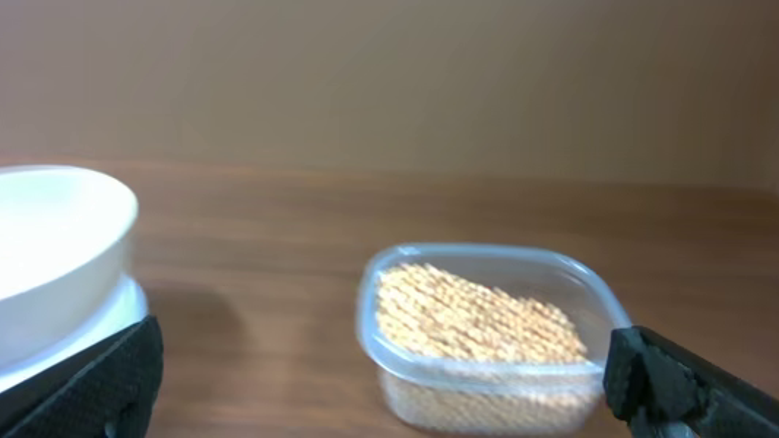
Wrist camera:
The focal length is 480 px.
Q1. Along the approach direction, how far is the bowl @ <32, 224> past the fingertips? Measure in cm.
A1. 23.3 centimeters

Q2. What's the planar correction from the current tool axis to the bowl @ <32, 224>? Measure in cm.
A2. 27.3 centimeters left and 11.0 centimeters down

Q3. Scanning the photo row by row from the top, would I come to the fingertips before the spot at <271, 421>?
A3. yes

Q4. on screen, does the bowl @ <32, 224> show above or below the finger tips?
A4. above

